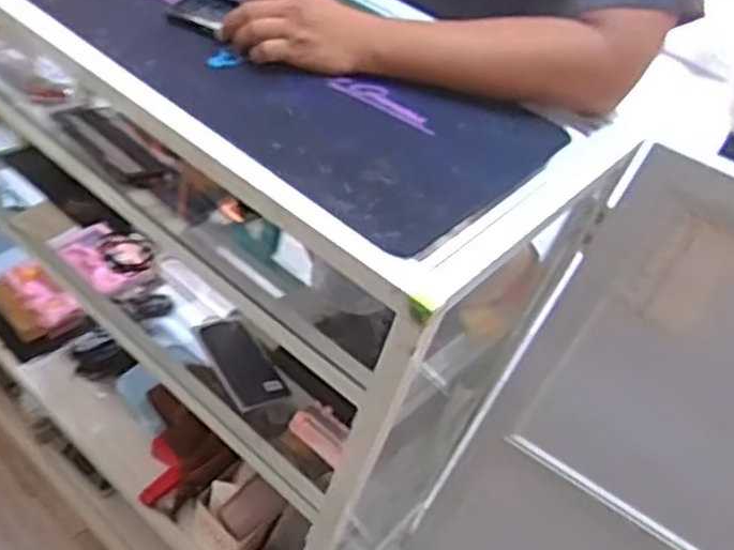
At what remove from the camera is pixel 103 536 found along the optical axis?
56.38 inches

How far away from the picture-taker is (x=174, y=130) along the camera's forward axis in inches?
27.37

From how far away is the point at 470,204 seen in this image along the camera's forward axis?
2.259 ft

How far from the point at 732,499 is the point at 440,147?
2.113 ft

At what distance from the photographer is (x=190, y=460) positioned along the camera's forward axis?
1.237 metres

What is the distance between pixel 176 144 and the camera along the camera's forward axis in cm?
72.2

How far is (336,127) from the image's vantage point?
74.5 cm

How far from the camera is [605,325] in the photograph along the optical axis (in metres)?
1.027

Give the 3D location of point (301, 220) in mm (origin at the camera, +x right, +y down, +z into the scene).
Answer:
(-59, -45, 647)

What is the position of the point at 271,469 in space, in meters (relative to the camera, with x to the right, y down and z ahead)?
(-0.129, 0.254, 0.985)

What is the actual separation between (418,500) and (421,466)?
85 millimetres

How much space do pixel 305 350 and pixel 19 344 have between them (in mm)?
833

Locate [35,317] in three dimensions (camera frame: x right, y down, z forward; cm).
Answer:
(-63.4, 8.1, 136.9)

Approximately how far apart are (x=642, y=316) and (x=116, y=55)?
674mm

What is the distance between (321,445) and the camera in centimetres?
102.1

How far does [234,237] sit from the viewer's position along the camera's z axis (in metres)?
1.315

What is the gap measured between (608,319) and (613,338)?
3.2cm

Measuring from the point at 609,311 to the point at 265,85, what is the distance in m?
0.513
